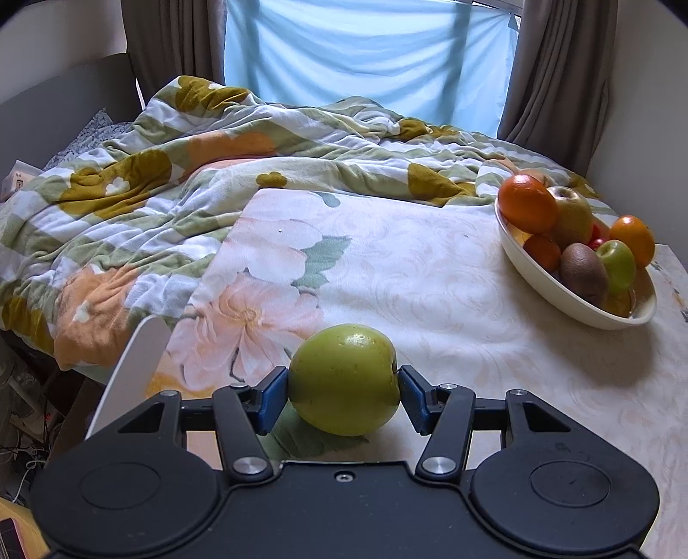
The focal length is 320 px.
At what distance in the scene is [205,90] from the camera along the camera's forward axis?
762mm

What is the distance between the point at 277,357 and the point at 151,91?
1.556 metres

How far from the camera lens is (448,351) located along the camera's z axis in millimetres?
195

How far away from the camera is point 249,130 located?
705 millimetres

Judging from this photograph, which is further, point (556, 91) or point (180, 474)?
point (556, 91)

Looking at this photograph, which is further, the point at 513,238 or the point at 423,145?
the point at 423,145

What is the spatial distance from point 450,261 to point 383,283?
0.221 feet

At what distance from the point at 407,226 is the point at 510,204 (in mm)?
96

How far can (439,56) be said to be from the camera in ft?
3.483

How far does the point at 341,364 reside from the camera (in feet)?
0.412

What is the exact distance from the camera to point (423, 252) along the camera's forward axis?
0.856 ft

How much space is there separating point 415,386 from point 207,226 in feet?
1.870

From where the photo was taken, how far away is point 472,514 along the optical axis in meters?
0.046

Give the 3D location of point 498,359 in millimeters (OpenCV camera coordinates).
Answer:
(101, 39, 192)

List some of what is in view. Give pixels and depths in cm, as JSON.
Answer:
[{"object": "cream oval fruit bowl", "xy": [554, 288], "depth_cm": 19.9}, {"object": "floral tablecloth", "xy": [430, 275], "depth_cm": 24.1}, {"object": "round green apple", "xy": [344, 380], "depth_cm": 12.4}]

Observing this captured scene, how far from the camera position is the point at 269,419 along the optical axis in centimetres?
10.8

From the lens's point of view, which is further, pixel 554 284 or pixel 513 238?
pixel 513 238

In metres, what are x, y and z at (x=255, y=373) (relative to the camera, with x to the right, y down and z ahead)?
(-0.052, 0.042, 0.178)
